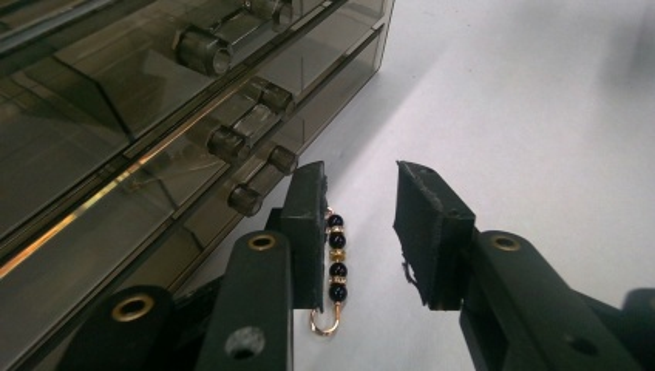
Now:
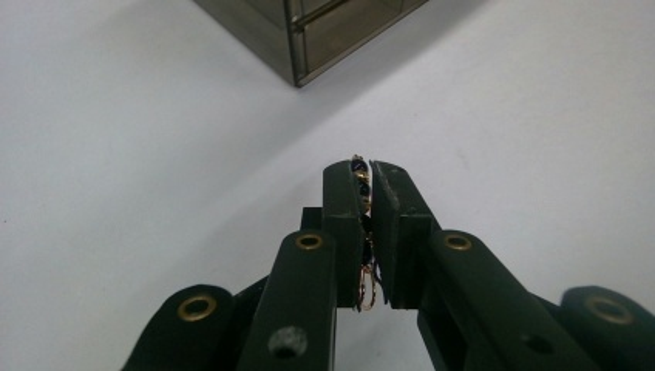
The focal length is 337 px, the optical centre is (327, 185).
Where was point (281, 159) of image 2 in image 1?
out of view
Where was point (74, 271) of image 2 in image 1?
out of view
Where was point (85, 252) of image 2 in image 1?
out of view
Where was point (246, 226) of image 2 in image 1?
out of view
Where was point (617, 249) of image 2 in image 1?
out of view
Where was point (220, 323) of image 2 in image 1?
on the gripper
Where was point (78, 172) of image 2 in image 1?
out of view
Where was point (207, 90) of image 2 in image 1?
out of view
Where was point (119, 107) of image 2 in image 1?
out of view
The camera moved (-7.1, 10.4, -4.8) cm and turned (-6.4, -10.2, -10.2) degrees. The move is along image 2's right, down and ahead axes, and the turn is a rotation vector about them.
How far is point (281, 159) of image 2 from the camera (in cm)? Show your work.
Same point in image 1: out of view, so can't triangulate
Depth ~ 15.7 cm
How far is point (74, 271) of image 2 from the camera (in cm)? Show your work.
Same point in image 1: out of view, so can't triangulate
Depth ~ 13.5 cm
